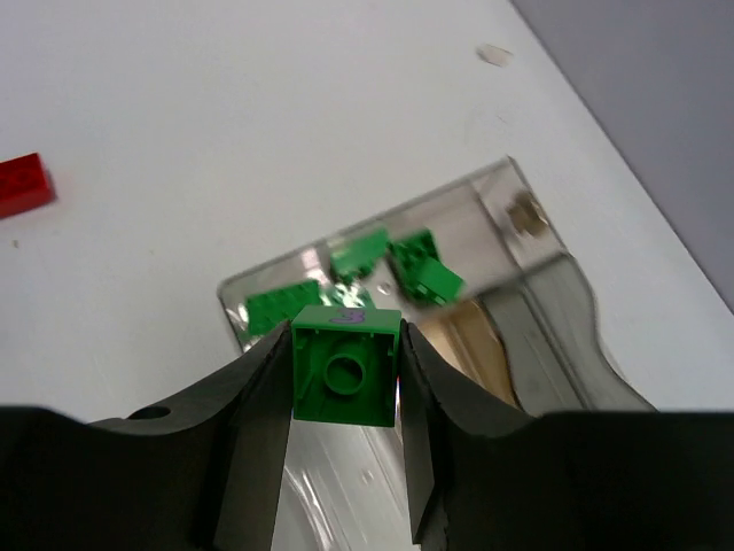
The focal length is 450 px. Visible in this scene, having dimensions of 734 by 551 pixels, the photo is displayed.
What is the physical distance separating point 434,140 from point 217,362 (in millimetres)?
259

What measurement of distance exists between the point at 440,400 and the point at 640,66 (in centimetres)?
39.4

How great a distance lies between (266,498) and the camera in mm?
100

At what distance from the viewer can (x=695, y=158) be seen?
35.1cm

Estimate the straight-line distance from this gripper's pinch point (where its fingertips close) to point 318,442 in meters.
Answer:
0.206

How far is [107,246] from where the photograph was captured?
0.348m

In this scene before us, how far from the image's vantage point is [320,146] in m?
0.385

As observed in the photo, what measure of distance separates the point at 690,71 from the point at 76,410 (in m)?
0.508

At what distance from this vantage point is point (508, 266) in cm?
37.4

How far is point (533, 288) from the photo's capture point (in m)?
0.362

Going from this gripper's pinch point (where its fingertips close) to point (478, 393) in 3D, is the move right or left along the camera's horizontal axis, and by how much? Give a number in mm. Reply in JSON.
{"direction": "right", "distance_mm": 28}

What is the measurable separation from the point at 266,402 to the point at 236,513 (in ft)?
0.082

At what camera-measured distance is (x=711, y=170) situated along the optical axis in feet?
1.129

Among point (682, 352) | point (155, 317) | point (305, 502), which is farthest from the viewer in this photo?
point (682, 352)

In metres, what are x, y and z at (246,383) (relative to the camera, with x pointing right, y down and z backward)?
(-0.025, 0.021, -0.092)

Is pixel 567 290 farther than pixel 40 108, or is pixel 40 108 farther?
pixel 40 108

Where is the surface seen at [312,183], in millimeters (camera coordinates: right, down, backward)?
(-46, -83, -376)

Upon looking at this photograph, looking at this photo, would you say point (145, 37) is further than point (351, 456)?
Yes

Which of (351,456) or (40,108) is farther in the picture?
(40,108)

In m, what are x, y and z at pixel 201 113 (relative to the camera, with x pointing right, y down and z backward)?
(-0.142, -0.145, -0.382)

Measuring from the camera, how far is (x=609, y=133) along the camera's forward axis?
16.24 inches

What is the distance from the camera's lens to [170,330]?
337 mm

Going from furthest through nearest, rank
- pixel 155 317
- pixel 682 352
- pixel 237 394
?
pixel 682 352, pixel 155 317, pixel 237 394

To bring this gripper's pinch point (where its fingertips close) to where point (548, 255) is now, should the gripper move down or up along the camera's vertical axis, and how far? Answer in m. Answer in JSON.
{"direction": "up", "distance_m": 0.036}

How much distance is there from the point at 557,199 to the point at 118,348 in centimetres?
37.8

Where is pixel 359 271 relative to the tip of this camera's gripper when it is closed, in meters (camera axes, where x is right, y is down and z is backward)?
(0.000, -0.025, -0.186)

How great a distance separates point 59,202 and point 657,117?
0.488m
